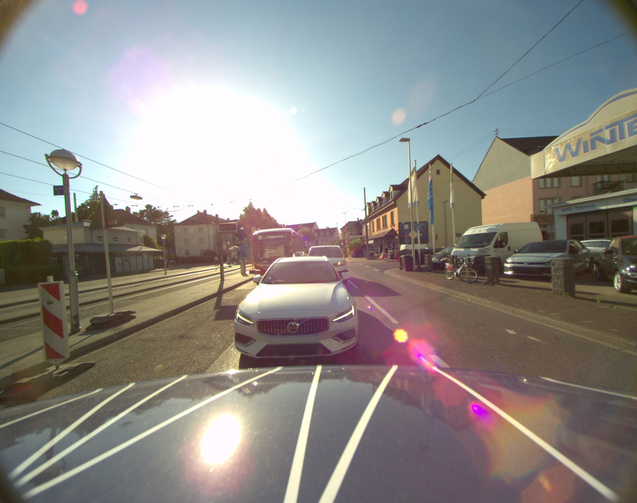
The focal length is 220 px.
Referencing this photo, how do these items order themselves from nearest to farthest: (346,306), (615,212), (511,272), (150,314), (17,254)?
1. (346,306)
2. (150,314)
3. (511,272)
4. (615,212)
5. (17,254)

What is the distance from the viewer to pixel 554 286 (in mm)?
6022

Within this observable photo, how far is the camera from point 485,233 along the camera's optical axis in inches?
441

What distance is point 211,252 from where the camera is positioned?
51.8 m

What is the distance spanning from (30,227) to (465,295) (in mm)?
49574

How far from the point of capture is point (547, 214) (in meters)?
29.2

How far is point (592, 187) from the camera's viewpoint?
29.1 m

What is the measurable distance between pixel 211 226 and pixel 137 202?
50.9m

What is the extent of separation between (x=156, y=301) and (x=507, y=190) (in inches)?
1701

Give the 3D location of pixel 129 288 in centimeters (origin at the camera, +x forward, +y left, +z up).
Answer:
(1368, 1162, -211)

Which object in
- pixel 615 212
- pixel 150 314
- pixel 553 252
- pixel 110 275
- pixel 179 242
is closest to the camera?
pixel 150 314

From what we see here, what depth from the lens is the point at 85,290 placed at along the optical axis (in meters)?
13.1

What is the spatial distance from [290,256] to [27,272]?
70.6 feet

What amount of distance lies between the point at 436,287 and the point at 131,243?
36685 mm

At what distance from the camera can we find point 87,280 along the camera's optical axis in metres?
20.7

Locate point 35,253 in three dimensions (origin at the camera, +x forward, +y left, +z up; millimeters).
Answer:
(18977, 24115, 60)

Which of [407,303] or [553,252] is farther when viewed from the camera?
[553,252]

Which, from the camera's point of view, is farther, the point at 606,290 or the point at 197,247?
the point at 197,247

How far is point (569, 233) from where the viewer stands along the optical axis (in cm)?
1625

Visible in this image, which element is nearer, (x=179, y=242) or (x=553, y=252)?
(x=553, y=252)

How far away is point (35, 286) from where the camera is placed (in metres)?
17.2

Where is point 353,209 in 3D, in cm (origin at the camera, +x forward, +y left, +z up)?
(2870, -436, 573)

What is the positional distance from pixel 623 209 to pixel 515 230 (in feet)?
29.2
